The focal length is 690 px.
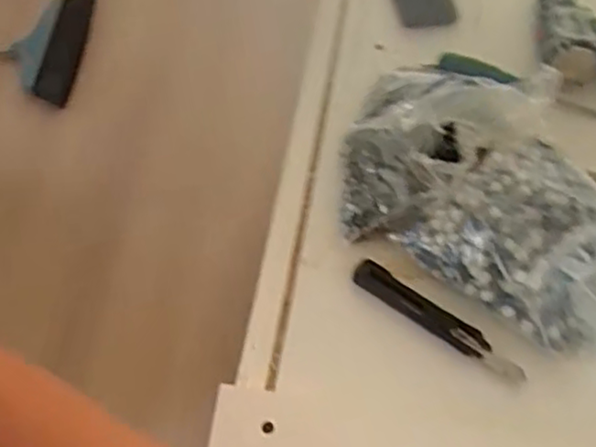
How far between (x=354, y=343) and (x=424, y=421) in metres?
0.098

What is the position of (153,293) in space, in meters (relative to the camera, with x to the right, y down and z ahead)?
(-0.451, 0.219, 2.135)

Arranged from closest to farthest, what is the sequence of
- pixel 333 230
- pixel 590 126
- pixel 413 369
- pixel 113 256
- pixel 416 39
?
1. pixel 413 369
2. pixel 333 230
3. pixel 590 126
4. pixel 416 39
5. pixel 113 256

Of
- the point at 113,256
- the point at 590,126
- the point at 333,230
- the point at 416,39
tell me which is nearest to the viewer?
the point at 333,230

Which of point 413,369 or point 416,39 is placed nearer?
point 413,369

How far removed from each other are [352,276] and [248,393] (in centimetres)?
16.9

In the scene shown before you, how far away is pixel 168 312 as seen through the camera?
2161mm

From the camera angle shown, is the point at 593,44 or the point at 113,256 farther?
the point at 113,256

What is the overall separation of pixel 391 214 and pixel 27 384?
419mm

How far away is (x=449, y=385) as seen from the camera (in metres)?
0.664

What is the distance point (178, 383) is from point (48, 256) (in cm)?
55.7

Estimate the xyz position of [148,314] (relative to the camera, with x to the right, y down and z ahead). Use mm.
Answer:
(-467, 286, 2142)

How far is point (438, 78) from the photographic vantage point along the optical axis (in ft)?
2.646

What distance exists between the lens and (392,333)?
27.13 inches

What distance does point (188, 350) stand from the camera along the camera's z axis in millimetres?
2147

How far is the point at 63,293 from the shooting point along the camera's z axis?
198.2 centimetres

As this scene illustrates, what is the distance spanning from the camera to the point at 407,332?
2.271 ft

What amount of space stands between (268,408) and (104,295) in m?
1.504

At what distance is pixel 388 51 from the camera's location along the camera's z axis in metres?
0.922

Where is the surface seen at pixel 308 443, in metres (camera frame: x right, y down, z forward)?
(0.009, 0.206, 0.644)

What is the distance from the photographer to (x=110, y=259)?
2048 mm

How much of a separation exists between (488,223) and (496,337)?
115mm
